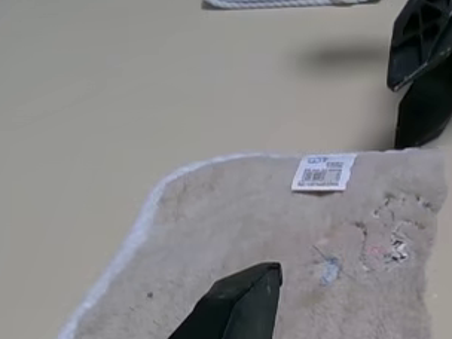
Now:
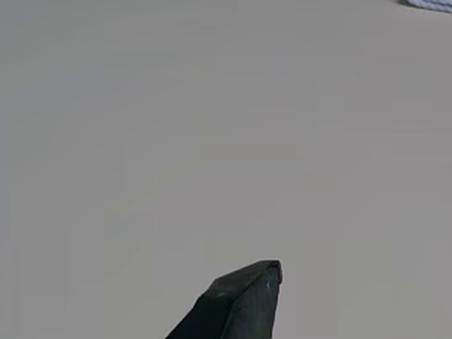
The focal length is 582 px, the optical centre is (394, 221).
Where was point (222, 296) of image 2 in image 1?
on the gripper
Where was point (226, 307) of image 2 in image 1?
on the gripper
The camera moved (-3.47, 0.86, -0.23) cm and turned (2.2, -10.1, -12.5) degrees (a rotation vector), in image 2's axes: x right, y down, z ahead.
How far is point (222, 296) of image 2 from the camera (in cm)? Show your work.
In image 1: it moves with the camera, so can't triangulate
Depth by eye ≈ 10.1 cm
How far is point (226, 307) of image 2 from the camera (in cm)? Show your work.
In image 1: it moves with the camera, so can't triangulate
Depth by eye ≈ 9.8 cm
